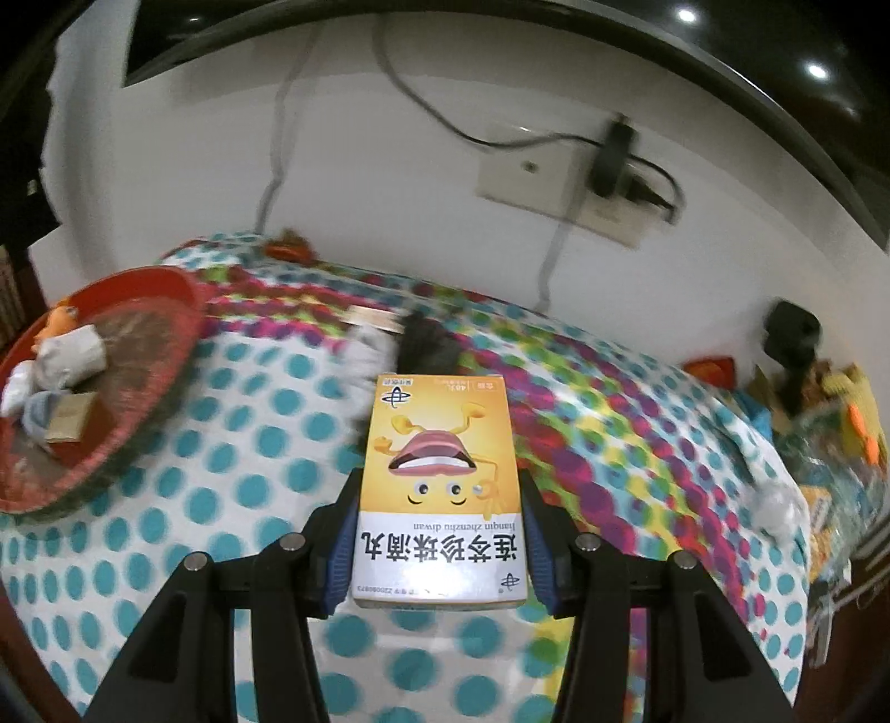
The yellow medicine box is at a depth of 102mm.
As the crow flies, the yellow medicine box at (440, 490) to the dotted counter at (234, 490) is 150mm.
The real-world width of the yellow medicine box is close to 50mm.
